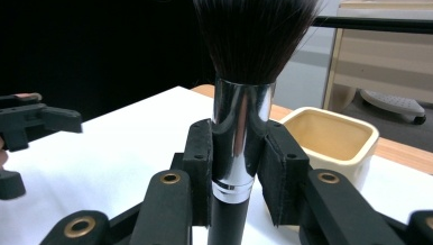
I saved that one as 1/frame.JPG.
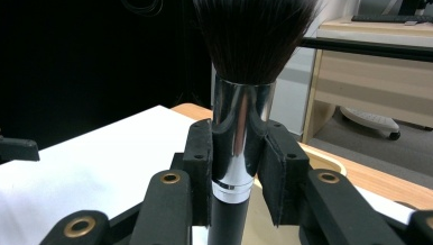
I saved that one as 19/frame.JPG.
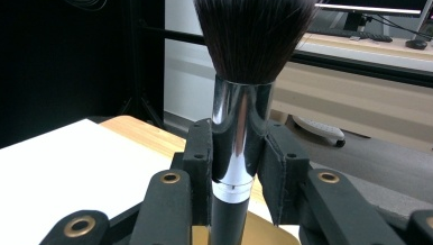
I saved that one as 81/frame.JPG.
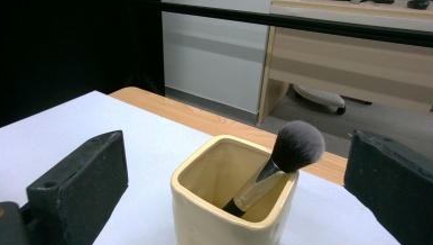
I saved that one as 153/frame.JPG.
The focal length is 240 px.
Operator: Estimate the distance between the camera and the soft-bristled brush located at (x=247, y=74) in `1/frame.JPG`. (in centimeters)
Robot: Roughly 7.4 cm from the viewpoint.
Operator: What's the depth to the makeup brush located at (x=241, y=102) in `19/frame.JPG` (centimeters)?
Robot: It's 7.8 cm away.
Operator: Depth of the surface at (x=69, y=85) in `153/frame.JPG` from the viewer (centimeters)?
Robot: Approximately 132.9 cm.
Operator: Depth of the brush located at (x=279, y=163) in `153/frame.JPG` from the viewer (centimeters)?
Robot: Roughly 18.5 cm.
